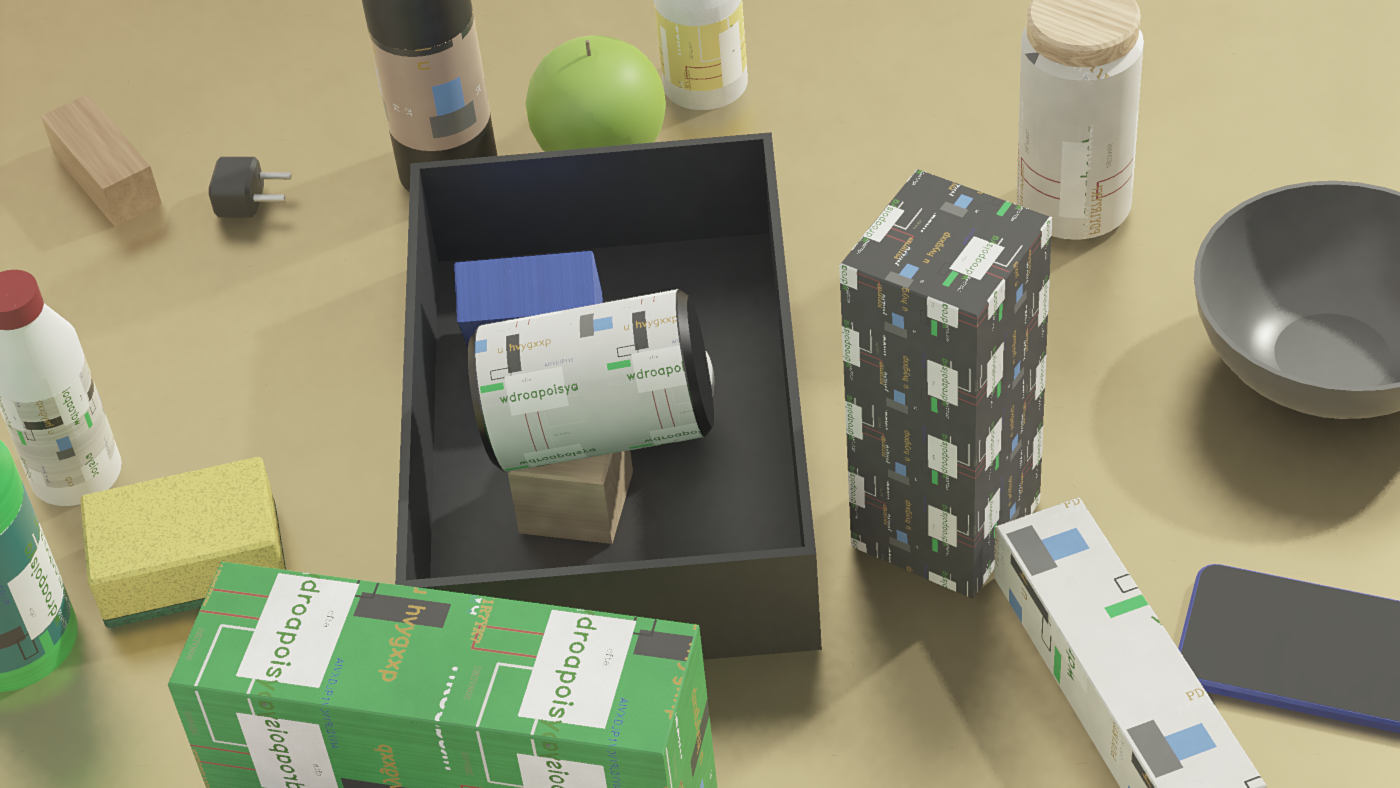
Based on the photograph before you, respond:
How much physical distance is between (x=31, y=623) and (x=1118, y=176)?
0.62m

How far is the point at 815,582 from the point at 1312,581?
0.830 ft

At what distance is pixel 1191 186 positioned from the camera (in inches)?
58.01

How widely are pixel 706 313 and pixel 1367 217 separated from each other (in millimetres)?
362

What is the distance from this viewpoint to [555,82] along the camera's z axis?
1469 millimetres

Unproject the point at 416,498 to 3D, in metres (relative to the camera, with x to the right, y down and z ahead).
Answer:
(-0.142, 0.052, 1.286)

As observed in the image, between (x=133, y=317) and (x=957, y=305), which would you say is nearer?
(x=957, y=305)

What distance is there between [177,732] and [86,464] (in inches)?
6.70

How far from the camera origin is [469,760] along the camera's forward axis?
1.07 meters

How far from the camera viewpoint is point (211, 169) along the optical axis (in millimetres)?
1542

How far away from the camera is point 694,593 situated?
48.47 inches

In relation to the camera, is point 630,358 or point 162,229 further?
point 162,229

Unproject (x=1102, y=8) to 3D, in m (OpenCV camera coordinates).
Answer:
(0.213, -0.204, 1.365)

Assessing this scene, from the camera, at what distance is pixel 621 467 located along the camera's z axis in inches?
52.04

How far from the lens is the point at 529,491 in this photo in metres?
1.30

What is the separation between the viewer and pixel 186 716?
1095 mm

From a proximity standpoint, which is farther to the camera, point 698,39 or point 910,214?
point 698,39
